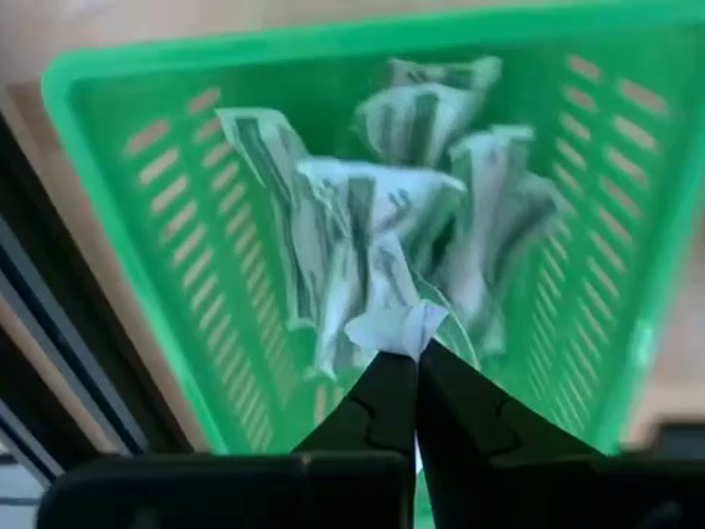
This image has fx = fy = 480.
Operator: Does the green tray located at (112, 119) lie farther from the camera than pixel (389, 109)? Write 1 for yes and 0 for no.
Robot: 0
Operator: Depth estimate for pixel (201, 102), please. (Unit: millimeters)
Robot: Pixel (201, 102) sits 118 millimeters from the camera.
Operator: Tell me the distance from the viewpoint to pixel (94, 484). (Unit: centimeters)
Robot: Pixel (94, 484) appears at a camera distance of 3.6 centimeters.
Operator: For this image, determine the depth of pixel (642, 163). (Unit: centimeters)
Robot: The estimated depth of pixel (642, 163) from the camera is 8.9 centimeters.
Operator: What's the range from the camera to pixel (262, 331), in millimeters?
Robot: The range from the camera to pixel (262, 331) is 157 millimeters.
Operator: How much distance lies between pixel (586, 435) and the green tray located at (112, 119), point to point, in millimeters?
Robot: The direct distance between pixel (586, 435) and the green tray located at (112, 119) works out to 138 millimeters.
